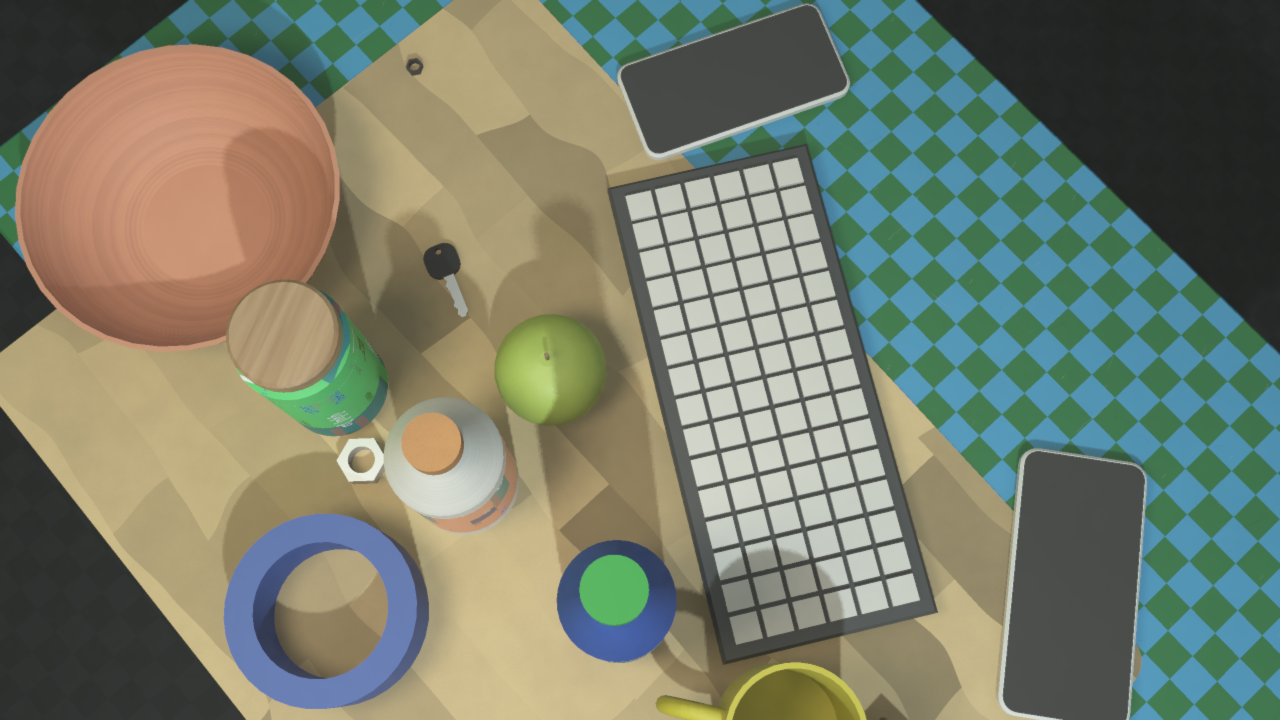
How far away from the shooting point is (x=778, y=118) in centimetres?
88.8

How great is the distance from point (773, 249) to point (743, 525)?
173 mm

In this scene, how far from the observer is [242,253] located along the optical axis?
866 mm

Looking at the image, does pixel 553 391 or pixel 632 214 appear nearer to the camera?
pixel 553 391

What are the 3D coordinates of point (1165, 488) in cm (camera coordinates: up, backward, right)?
(-7.8, -84.2, 32.0)

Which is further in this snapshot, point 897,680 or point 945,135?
point 945,135

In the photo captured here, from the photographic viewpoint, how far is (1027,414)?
85.1cm

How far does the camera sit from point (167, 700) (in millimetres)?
1592

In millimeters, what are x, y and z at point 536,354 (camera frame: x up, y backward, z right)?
(3, -795, -60)

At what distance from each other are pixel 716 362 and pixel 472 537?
18.1 cm

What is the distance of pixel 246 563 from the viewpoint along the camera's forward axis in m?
0.781

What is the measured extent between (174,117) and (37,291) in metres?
0.943

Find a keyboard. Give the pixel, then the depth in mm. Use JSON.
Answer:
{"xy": [769, 405], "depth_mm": 837}

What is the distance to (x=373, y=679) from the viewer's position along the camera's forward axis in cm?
76.7

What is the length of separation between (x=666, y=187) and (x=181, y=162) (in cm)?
30.9

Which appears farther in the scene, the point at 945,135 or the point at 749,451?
the point at 945,135

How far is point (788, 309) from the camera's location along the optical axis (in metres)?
0.850

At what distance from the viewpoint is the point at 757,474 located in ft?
2.714
